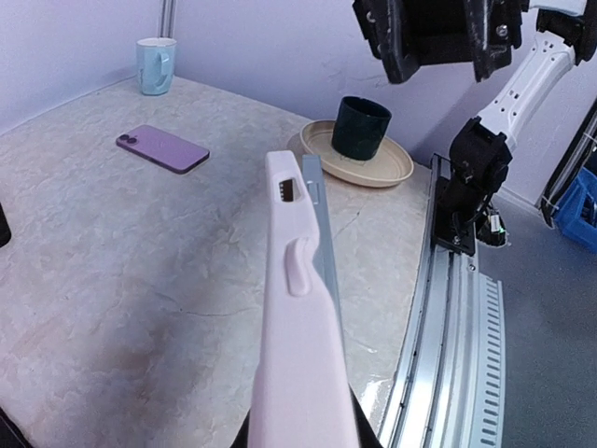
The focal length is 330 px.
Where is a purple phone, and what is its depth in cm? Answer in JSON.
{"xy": [162, 148], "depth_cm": 45.1}
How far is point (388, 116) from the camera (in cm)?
52.1
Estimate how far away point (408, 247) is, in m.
0.41
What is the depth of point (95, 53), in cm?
56.1
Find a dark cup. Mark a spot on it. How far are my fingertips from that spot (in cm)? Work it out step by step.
Where the fingertips would meet: pixel (303, 387), depth ≈ 9.4 cm
Dark cup: pixel (364, 120), depth ≈ 49.9 cm
Forward = object depth - fingertip depth = 49.9 - 9.4 = 40.5 cm
Right of the fingertips ≈ 10.1 cm
Down from the fingertips ≈ -21.5 cm
Total distance = √(forward² + right² + down²) = √(40.5² + 10.1² + (-21.5)²) = 47.0 cm
